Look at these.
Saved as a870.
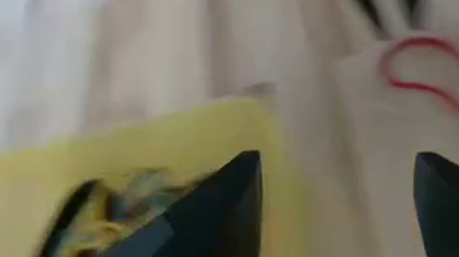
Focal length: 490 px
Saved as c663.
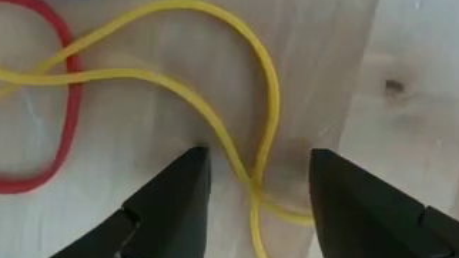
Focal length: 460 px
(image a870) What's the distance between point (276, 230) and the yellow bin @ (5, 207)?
Around 163 mm.
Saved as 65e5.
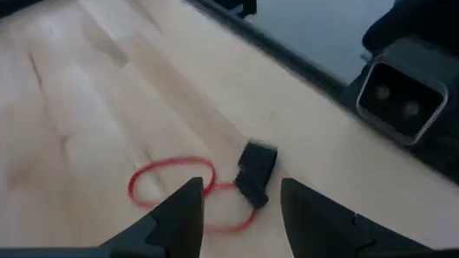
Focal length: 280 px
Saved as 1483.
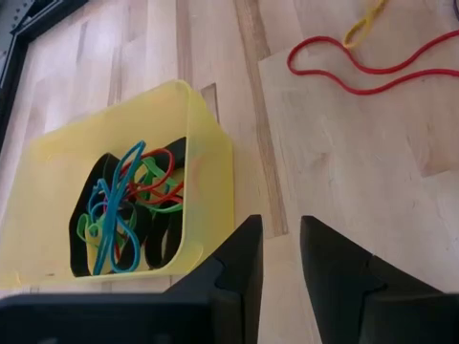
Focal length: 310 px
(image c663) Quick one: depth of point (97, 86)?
Around 96 mm.
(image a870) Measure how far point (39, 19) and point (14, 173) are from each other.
Around 194 mm.
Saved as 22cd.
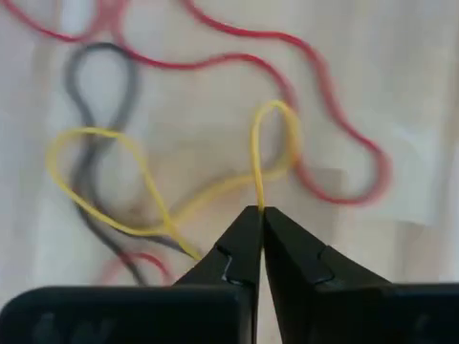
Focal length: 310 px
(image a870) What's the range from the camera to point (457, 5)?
Around 273 mm.
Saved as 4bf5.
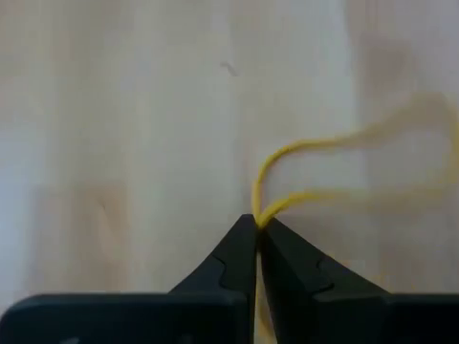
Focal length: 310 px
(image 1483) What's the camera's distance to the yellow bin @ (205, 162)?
Around 200 mm.
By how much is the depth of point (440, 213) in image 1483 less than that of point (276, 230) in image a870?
102 mm.
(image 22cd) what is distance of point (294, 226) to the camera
Around 90 mm.
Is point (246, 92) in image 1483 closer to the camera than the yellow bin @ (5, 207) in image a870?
Yes.
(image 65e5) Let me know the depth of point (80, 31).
Around 316 mm.
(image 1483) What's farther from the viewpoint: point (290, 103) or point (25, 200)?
Point (25, 200).
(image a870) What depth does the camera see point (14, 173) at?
Around 301 mm.
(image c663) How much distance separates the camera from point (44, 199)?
Around 104 mm.
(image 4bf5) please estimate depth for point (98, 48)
Around 138 mm.
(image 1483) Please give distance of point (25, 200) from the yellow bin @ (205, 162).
Around 178 mm.
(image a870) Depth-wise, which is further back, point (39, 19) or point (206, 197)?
Point (39, 19).
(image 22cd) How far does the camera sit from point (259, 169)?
Around 140 mm.
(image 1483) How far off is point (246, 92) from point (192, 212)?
Around 134 mm.
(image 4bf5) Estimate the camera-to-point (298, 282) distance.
Around 65 mm.
